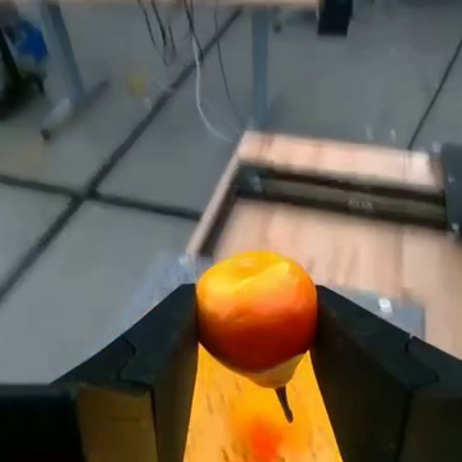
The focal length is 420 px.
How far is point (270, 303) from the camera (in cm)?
8.7
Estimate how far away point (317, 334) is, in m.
0.094
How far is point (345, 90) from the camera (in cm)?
257.0
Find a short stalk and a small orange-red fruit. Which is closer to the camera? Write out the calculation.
Short stalk: pixel (284, 404), depth ≈ 24.1 cm
Small orange-red fruit: pixel (254, 312), depth ≈ 8.6 cm
Comparison: 8.6 < 24.1
Closer: small orange-red fruit
